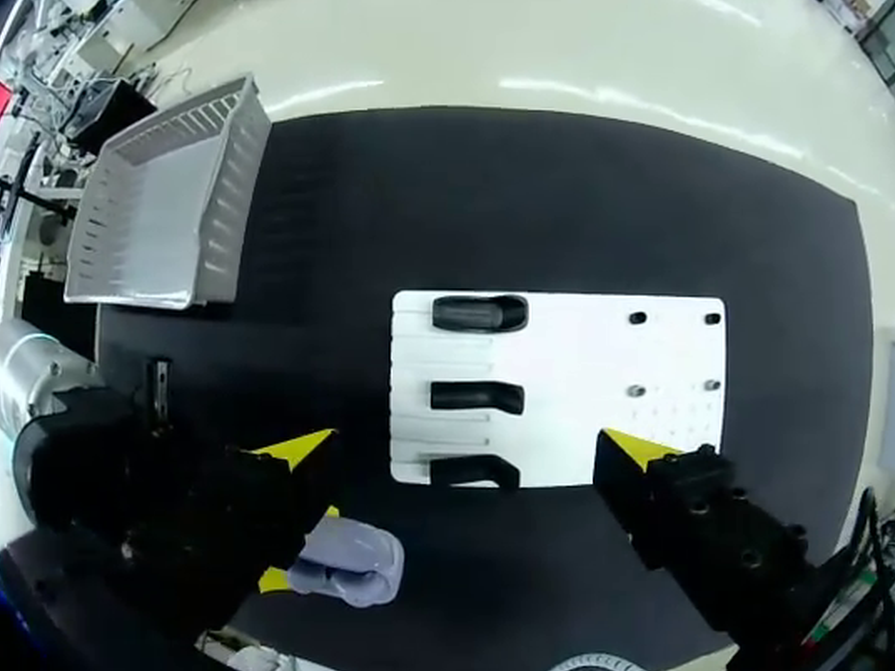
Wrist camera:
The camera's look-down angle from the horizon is 83°.
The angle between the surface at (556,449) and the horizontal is 0°.
